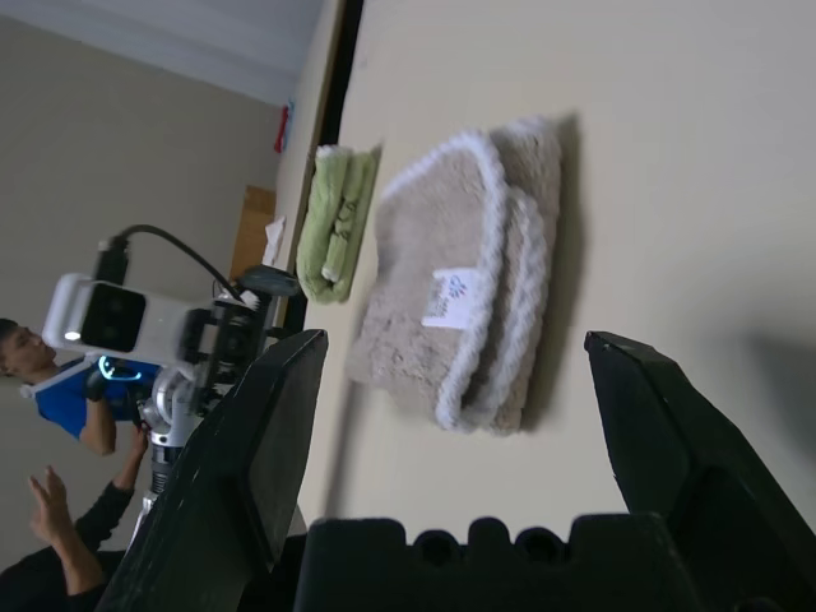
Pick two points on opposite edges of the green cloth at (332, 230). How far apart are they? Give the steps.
Actual size ≈ 16.5 cm
Opposite edges: (318, 301), (349, 151)
Apparent size = √((349 - 318)² + (301 - 151)²) = 153 px
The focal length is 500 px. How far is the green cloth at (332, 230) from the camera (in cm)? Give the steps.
Depth = focal length × actual size / apparent size = 500 × 16.5 / 153 = 53.9 cm
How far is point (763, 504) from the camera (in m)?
0.067
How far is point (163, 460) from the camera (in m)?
0.391
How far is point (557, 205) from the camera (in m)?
0.207
